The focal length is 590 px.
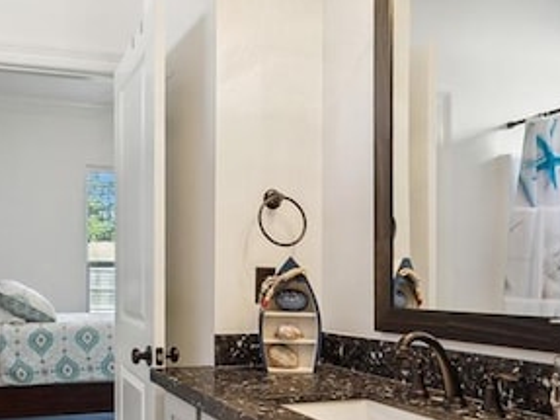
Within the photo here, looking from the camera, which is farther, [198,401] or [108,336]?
[108,336]

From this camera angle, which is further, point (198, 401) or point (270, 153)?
point (270, 153)

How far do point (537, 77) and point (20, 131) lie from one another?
205 inches

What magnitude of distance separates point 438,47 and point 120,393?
1708 millimetres

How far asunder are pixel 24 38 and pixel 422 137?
5.60ft

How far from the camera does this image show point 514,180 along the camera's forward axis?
1.51m

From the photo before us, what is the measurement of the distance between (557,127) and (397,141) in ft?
1.63

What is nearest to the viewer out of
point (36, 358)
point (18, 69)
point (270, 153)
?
point (270, 153)

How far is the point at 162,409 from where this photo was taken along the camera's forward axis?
1719 mm

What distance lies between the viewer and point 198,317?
2.02m

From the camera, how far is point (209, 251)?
1948 mm

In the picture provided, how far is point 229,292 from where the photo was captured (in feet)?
6.27

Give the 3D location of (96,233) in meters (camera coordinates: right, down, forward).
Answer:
(-1.91, 0.24, 5.93)

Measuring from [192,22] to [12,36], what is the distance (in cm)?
86

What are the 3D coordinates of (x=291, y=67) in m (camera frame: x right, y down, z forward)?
(0.02, -0.47, 2.12)

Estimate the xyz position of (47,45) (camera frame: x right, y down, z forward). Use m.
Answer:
(-1.01, -0.71, 2.49)

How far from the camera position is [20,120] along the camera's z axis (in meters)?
5.63

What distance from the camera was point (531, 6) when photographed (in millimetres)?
1522

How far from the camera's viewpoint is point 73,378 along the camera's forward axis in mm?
3560

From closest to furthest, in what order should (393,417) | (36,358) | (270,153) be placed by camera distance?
(393,417)
(270,153)
(36,358)

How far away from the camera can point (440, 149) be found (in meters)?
1.72

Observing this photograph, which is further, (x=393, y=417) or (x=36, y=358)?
(x=36, y=358)

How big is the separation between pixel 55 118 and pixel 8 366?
3162mm
